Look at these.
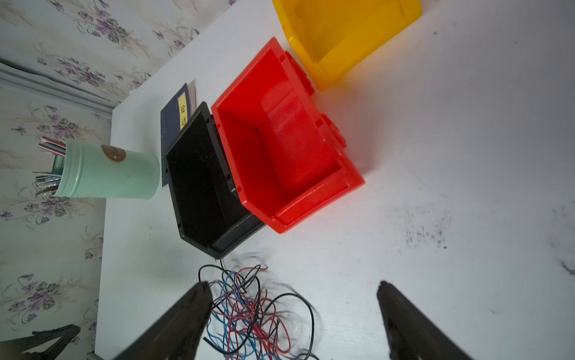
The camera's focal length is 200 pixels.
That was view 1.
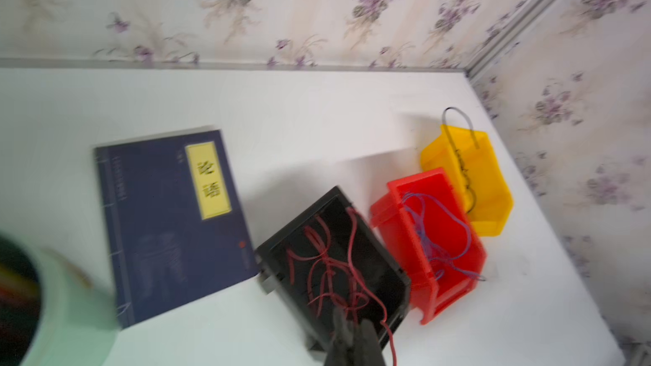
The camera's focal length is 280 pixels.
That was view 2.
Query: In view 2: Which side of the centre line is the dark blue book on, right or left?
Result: left
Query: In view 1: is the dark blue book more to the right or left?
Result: left
